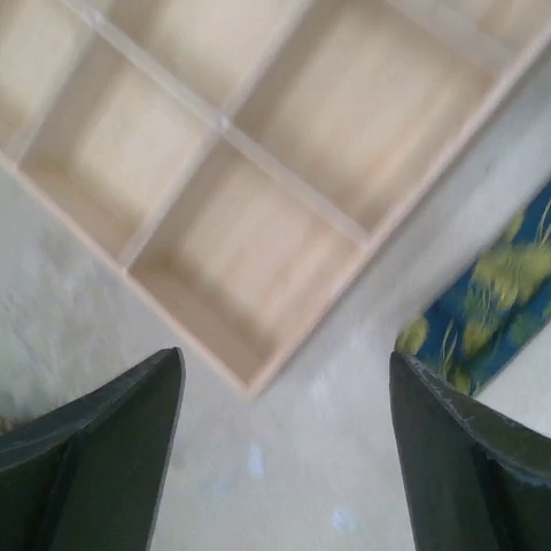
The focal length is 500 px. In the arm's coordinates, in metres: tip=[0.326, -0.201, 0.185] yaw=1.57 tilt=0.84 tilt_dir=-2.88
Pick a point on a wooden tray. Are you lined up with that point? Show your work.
Wooden tray: at (233, 132)
Going straight down, the gripper lands at: (372, 308)
Gap right in the picture ~ -0.084 m
Gap up in the picture ~ 0.109 m
Picture right, in the arm's axes = (cos(yaw), sin(yaw)) = (cos(1.57), sin(1.57)) = (0.001, 1.000)
Picture up, in the arm's axes = (-sin(yaw), cos(yaw)) = (-1.000, 0.001)
Move = gap right * picture right + gap up * picture up = -0.084 * (0.001, 1.000) + 0.109 * (-1.000, 0.001) = (-0.109, -0.084) m
Target = tip + move = (0.326, -0.201) + (-0.109, -0.084) = (0.217, -0.285) m
Distance to move = sqrt((-0.109)**2 + (-0.084)**2) = 0.138 m
Lined up (within 0.02 m)? 0.138 >= 0.02, so no
